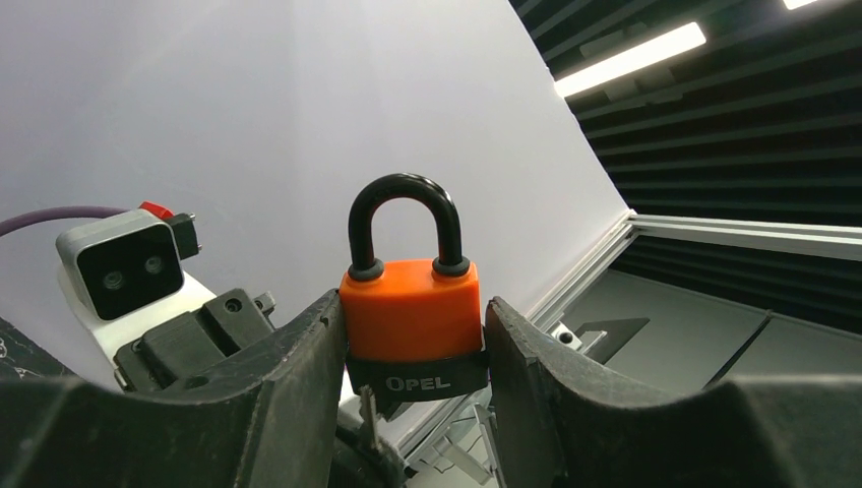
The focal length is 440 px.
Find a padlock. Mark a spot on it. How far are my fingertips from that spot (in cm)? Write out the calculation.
Where the fingertips would meet: at (415, 300), depth ≈ 14.9 cm
Padlock: at (417, 358), depth ≈ 12.5 cm
Ahead = object depth - fingertip depth = 12.5 - 14.9 = -2.4 cm
Right of the fingertips ≈ 0.1 cm
Down from the fingertips ≈ 1.4 cm
Total distance = sqrt(ahead^2 + right^2 + down^2) = sqrt((-2.4)^2 + 0.1^2 + 1.4^2) = 2.8 cm
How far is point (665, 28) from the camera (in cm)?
193.9
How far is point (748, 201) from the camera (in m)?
2.384
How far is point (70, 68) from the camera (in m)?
0.664
